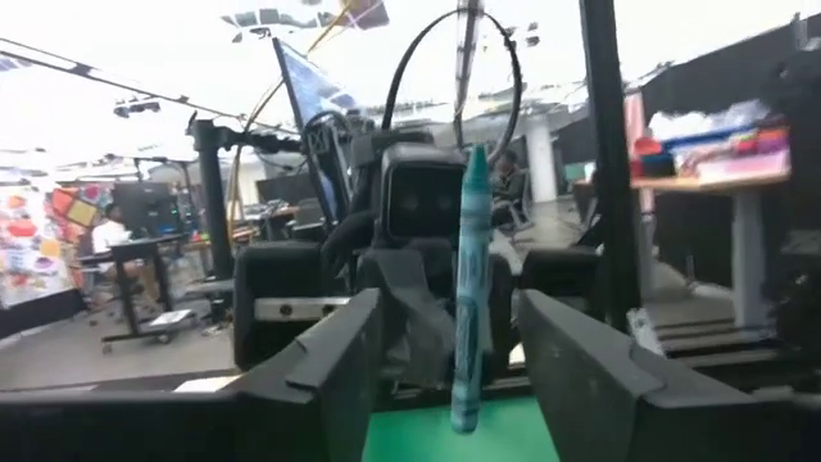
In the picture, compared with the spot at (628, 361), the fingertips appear higher.
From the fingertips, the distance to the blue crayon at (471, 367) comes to 3 cm.
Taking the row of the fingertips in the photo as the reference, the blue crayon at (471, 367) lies below it.
